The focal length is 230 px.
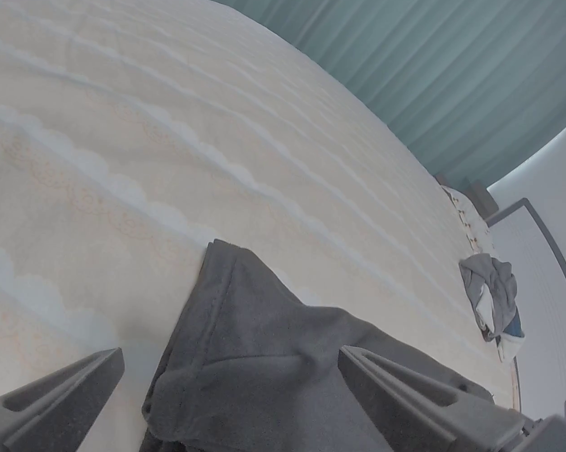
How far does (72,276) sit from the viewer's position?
0.076m

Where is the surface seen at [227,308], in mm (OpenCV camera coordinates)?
(-28, 42, 114)

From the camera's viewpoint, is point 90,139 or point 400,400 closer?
point 400,400

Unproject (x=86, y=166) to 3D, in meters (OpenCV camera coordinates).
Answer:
(-0.111, -0.037, 0.104)

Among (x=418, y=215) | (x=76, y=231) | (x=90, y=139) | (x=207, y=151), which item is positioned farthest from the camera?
(x=418, y=215)

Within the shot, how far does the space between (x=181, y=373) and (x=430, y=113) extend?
1.785m

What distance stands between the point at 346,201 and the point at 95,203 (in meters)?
0.263

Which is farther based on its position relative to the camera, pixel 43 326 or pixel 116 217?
pixel 116 217

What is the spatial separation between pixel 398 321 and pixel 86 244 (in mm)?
281

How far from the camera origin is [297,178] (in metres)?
0.246

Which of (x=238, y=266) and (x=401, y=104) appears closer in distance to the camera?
(x=238, y=266)

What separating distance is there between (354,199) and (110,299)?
292 mm

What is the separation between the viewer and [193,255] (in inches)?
4.95

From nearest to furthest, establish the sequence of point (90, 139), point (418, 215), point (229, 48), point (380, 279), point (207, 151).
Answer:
point (90, 139) → point (207, 151) → point (380, 279) → point (229, 48) → point (418, 215)

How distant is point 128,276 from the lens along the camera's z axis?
0.095 m

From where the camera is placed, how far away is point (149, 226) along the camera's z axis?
115mm

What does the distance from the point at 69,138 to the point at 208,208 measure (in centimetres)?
10.4

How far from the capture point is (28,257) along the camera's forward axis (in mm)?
64

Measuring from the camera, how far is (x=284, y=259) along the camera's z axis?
17.2 cm

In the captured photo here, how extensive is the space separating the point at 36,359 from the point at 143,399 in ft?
0.158

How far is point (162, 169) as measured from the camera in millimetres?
140

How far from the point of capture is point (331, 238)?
0.228m

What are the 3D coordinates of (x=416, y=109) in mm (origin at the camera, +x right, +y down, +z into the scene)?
(866, -725, 1348)
